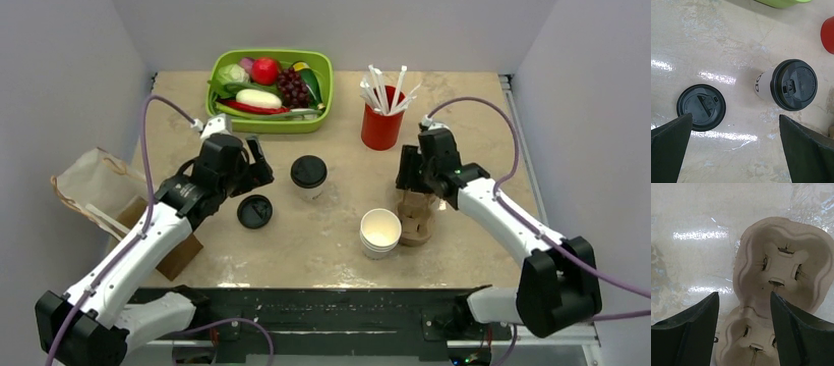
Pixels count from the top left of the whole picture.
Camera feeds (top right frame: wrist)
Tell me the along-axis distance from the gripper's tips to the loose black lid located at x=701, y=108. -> Around 9.6 cm forward.
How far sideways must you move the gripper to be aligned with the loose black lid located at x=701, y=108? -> Close to 7.5 cm left.
